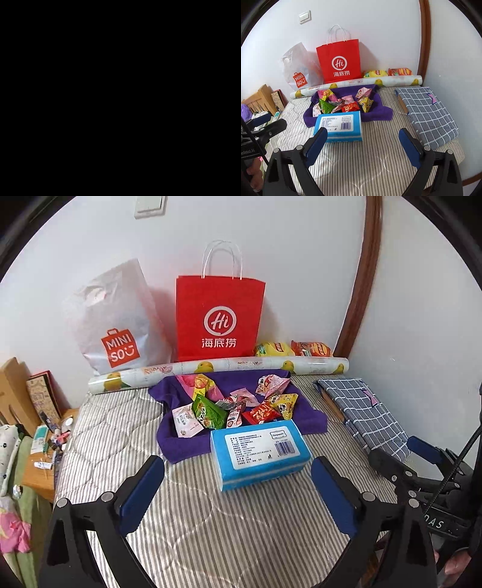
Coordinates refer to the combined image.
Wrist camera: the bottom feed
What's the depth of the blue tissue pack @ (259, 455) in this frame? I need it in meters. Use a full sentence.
Seen from the camera, the blue tissue pack @ (259, 455) lies at a depth of 0.279 meters.
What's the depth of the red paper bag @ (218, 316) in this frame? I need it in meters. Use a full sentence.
Seen from the camera, the red paper bag @ (218, 316) lies at a depth of 0.440 meters.
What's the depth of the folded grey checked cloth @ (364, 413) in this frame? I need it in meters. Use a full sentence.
Seen from the camera, the folded grey checked cloth @ (364, 413) lies at a depth of 0.452 meters.
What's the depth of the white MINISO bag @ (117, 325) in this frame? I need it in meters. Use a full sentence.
Seen from the camera, the white MINISO bag @ (117, 325) lies at a depth of 0.341 meters.
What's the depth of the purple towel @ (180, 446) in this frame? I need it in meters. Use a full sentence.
Seen from the camera, the purple towel @ (180, 446) lies at a depth of 0.309 meters.
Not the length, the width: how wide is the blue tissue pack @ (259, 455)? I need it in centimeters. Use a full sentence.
The true width of the blue tissue pack @ (259, 455) is 9.8 centimeters.
